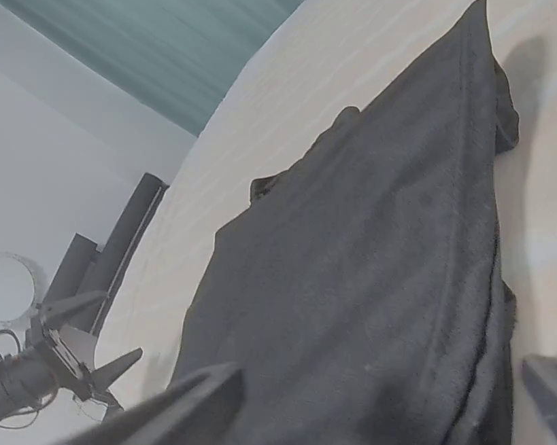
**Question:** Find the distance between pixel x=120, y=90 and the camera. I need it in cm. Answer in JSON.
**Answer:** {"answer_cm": 262.2}

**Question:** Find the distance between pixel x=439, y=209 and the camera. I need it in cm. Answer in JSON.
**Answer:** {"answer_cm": 13.2}

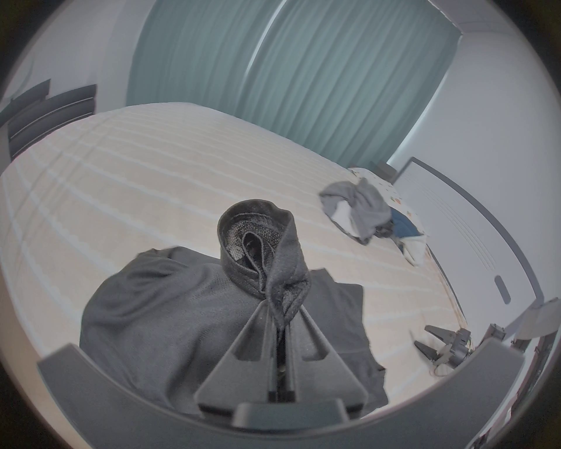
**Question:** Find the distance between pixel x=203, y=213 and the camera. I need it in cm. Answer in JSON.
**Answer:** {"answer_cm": 25.5}

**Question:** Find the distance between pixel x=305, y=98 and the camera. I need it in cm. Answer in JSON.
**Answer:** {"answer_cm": 113.6}

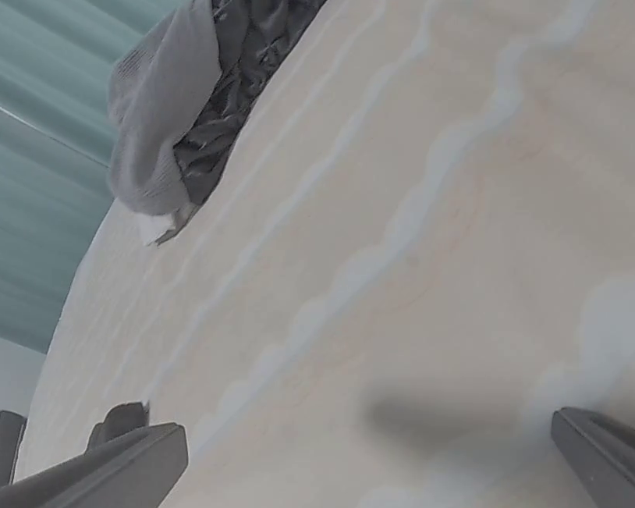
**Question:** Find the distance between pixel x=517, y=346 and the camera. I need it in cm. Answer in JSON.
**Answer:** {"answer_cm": 8.9}

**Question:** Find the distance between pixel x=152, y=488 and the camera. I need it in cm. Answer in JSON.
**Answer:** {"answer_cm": 8.0}

